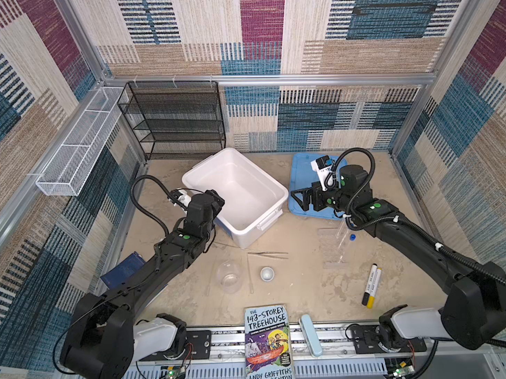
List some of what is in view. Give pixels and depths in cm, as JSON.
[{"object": "clear test tube rack", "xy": [335, 253], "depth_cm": 90.9}, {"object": "black mesh shelf rack", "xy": [160, 114], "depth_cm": 110.6}, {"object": "metal tweezers", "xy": [270, 254], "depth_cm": 91.8}, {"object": "clear glass flask", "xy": [230, 276], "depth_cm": 88.5}, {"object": "treehouse paperback book", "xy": [266, 322], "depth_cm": 75.8}]
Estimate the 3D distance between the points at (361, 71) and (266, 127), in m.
0.44
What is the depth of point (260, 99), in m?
1.06
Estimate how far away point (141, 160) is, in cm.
125.0
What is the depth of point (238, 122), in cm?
115.9
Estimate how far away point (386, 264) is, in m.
0.89
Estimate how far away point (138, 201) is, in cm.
107.6
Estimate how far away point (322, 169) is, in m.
0.73
